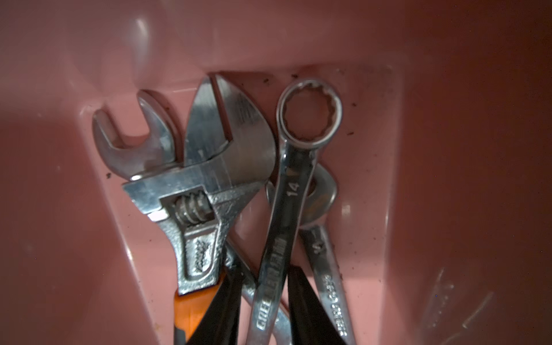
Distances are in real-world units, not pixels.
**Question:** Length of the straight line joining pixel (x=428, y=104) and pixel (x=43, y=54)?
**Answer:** approximately 152 mm

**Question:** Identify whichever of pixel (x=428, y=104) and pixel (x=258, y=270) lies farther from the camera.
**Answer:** pixel (x=258, y=270)

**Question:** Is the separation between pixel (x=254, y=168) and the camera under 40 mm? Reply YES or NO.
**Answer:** NO

